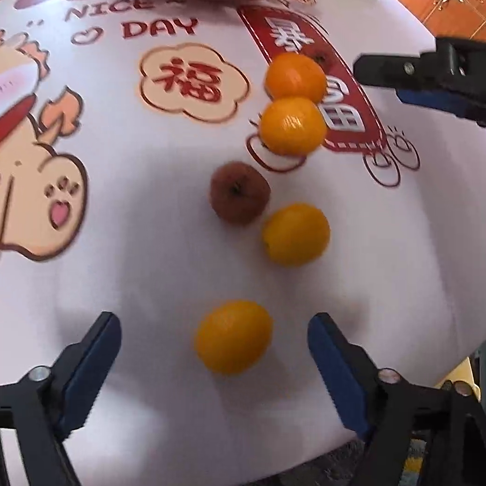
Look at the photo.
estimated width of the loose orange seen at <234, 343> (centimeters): 4
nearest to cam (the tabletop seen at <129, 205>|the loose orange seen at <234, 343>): loose orange
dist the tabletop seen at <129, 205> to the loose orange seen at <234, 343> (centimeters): 9
